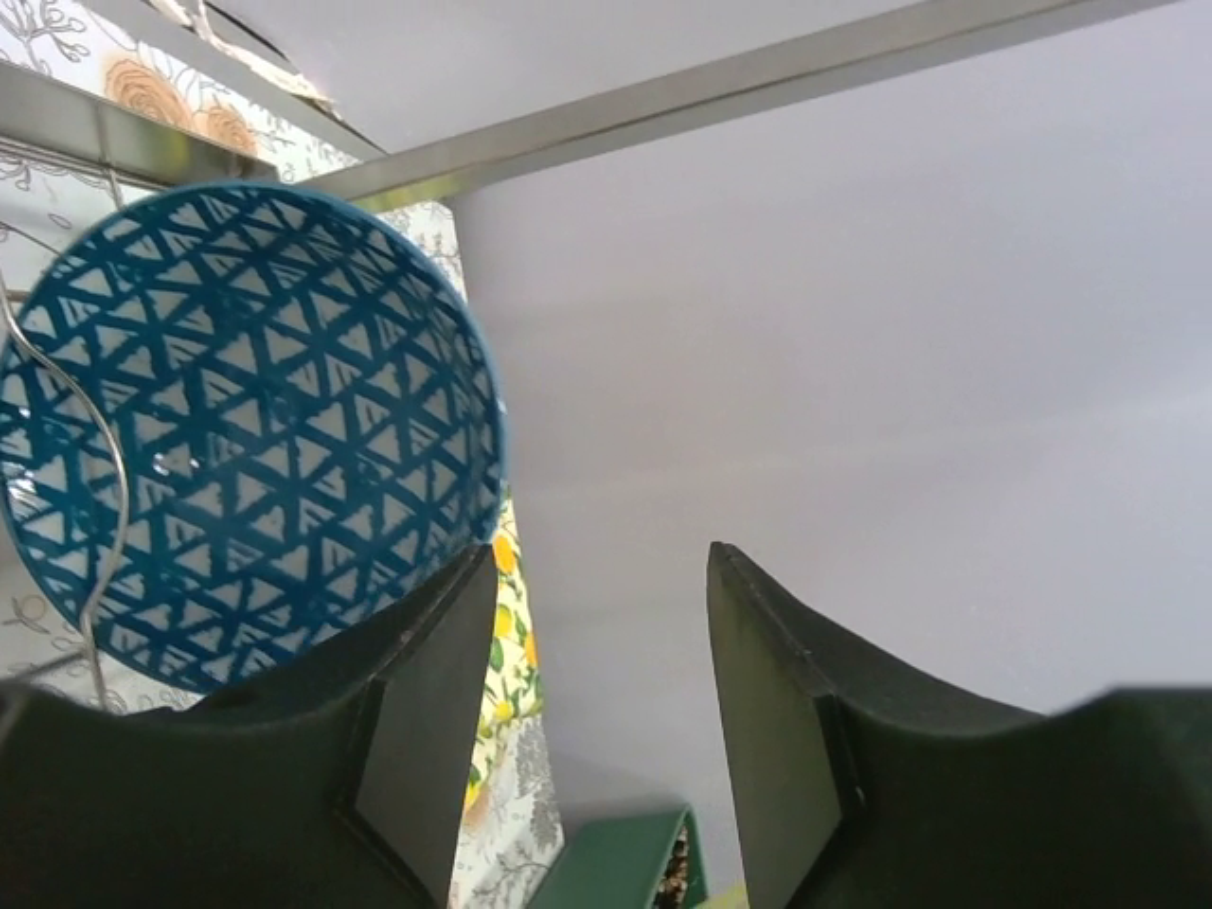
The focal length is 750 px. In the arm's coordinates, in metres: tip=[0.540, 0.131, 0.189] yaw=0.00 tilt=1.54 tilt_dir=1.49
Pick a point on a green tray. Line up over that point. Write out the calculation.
Green tray: at (612, 866)
Where the gripper would land: (178, 628)
Offset right in the picture ≈ 0.379 m
Offset up in the picture ≈ -0.009 m
Picture right, in the arm's axes = (cos(yaw), sin(yaw)) = (cos(0.00), sin(0.00)) = (1.000, 0.000)
Picture up, in the arm's axes = (-sin(yaw), cos(yaw)) = (0.000, 1.000)
Move = offset right × picture right + offset up × picture up = 0.379 × (1.000, 0.000) + (-0.009) × (0.000, 1.000) = (0.379, -0.009) m
Target = tip + move = (0.540, 0.131) + (0.379, -0.009) = (0.919, 0.122) m
Length of the move = √(0.379² + (-0.009)²) = 0.379 m
Lined up to begin with (within 0.02 m)? 0.379 ≥ 0.02, so no
